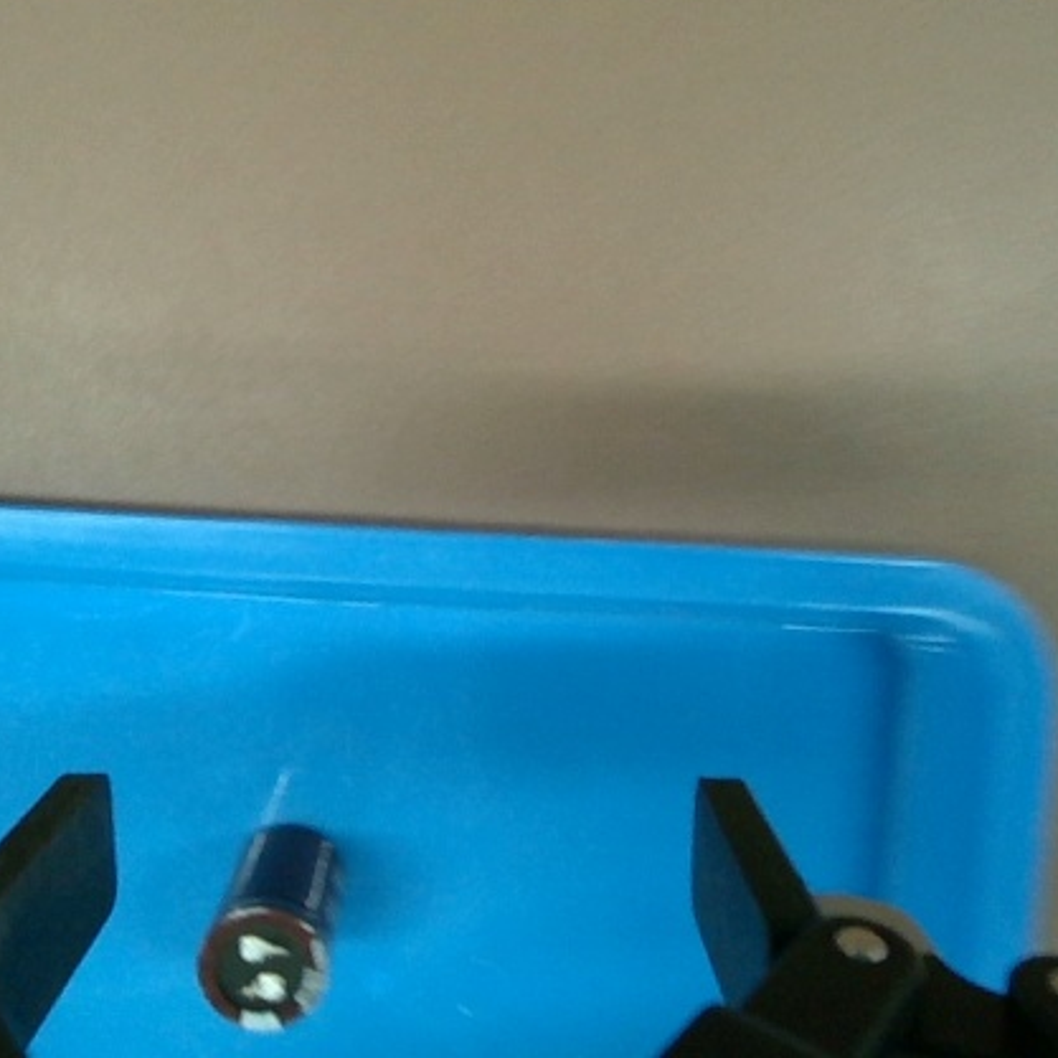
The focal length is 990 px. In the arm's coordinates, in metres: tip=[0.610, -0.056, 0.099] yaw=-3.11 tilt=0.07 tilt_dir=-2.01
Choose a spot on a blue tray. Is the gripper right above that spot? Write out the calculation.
Blue tray: at (493, 709)
Going straight down, the gripper lands at: (416, 677)
Offset right in the picture: about 0.022 m
Offset up in the picture: about -0.010 m
Picture right, in the arm's axes = (cos(yaw), sin(yaw)) = (cos(-3.11), sin(-3.11)) = (-1.000, -0.032)
Picture up, in the arm's axes = (-sin(yaw), cos(yaw)) = (0.032, -1.000)
Move = offset right * picture right + offset up * picture up = 0.022 * (-1.000, -0.032) + (-0.010) * (0.032, -1.000) = (-0.022, 0.009) m
Goal = tip + move = (0.610, -0.056) + (-0.022, 0.009) = (0.588, -0.047) m
Length of the move = sqrt((-0.022)^2 + 0.009^2) = 0.024 m
Lined up (within 0.02 m)? 0.024 >= 0.02, so no
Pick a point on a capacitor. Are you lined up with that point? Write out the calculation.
Capacitor: at (262, 962)
Going straight down, the gripper lands at: (416, 677)
Offset right in the picture: about -0.035 m
Offset up in the picture: about -0.054 m
Picture right, in the arm's axes = (cos(yaw), sin(yaw)) = (cos(-3.11), sin(-3.11)) = (-1.000, -0.032)
Picture up, in the arm's axes = (-sin(yaw), cos(yaw)) = (0.032, -1.000)
Move = offset right * picture right + offset up * picture up = -0.035 * (-1.000, -0.032) + (-0.054) * (0.032, -1.000) = (0.033, 0.055) m
Goal = tip + move = (0.610, -0.056) + (0.033, 0.055) = (0.643, -0.001) m
Length of the move = sqrt(0.033^2 + 0.055^2) = 0.064 m
Lined up (within 0.02 m)? 0.064 >= 0.02, so no
